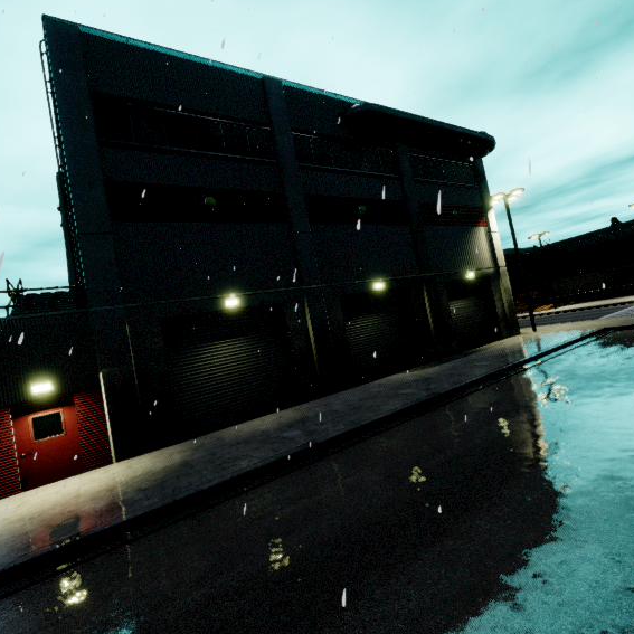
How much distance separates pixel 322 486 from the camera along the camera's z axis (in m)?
7.27

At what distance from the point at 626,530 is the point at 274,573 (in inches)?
176

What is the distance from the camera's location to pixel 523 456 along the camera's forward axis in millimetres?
6773

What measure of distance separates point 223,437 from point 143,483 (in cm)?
325

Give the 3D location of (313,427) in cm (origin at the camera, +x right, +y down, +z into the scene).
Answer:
(-9, 336, 1093)

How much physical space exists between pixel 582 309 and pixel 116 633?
4669 centimetres

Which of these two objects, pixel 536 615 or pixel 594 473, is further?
pixel 594 473

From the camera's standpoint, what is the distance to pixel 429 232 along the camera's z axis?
21.5m

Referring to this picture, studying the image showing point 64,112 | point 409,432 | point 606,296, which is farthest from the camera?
point 606,296

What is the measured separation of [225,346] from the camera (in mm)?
14311

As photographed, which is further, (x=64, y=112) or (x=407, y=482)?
(x=64, y=112)

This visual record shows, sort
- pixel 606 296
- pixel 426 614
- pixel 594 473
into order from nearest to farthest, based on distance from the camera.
pixel 426 614 → pixel 594 473 → pixel 606 296

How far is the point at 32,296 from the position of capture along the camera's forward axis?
64.0 ft

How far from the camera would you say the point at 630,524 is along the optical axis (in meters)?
4.37

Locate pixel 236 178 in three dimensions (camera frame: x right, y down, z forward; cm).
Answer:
(-340, -589, 1520)

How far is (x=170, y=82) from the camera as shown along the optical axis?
562 inches

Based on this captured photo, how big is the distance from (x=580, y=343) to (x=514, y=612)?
58.4 feet

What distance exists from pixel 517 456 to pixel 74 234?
21.2 m

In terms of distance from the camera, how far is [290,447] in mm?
9401

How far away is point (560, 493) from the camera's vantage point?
5.33 m

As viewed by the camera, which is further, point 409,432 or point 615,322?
point 615,322

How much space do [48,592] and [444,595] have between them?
5.80 metres

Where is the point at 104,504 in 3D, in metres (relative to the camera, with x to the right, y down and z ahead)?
(-4.63, 4.10, 8.01)
